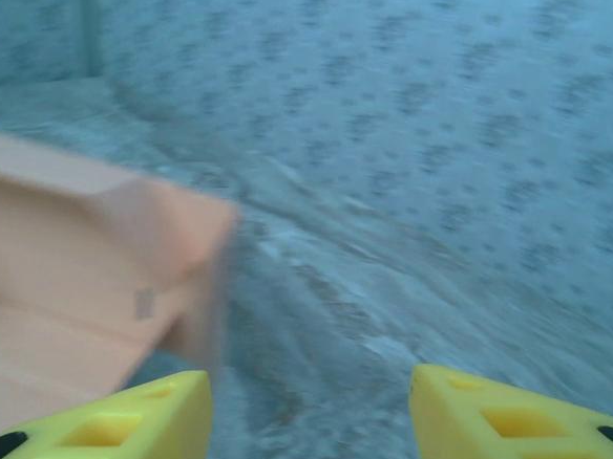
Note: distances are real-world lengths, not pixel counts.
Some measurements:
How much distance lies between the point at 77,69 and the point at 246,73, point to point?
417 millimetres
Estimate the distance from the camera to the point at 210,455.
278 millimetres
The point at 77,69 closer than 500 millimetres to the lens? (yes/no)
No
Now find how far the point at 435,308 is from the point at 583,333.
184 millimetres
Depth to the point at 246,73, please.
664 millimetres
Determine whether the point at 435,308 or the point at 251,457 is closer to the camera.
The point at 251,457
